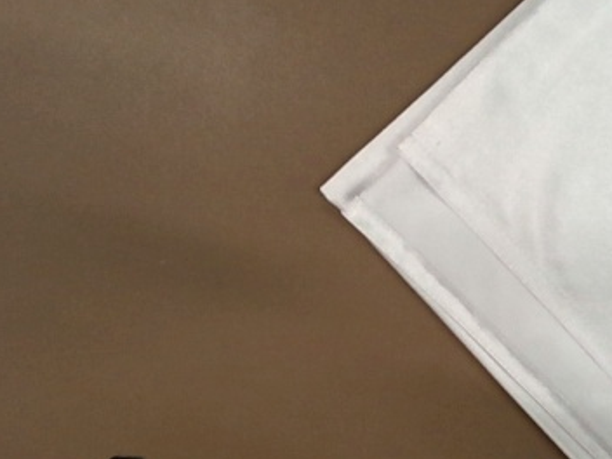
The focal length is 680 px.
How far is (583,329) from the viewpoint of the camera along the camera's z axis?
30.8 cm

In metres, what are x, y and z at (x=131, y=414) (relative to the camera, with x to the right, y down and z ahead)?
(-0.089, 0.095, 0.357)

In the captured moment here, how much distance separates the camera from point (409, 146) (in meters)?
0.309

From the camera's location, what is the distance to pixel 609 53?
294 millimetres

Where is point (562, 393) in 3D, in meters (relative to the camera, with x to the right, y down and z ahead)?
(0.124, 0.079, 0.311)

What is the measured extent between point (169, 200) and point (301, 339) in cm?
9.5

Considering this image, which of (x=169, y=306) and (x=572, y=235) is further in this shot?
(x=169, y=306)

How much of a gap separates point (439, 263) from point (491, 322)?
0.125 feet

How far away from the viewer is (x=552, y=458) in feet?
1.049

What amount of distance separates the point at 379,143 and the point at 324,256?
6.1 cm

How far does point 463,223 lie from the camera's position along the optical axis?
0.312m

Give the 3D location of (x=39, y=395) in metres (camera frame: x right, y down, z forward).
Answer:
(-0.137, 0.086, 0.365)

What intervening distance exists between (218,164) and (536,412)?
196 mm

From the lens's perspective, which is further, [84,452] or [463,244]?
[84,452]

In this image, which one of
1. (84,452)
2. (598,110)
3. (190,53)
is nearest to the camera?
(598,110)

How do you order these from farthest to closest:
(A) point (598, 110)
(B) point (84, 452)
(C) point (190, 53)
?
1. (B) point (84, 452)
2. (C) point (190, 53)
3. (A) point (598, 110)

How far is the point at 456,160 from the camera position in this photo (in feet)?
1.011

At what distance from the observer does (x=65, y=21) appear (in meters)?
0.343

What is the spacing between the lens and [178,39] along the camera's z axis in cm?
33.4

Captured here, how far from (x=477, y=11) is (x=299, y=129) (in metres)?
0.100

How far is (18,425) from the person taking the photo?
368 mm

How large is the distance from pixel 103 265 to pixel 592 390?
0.816 ft
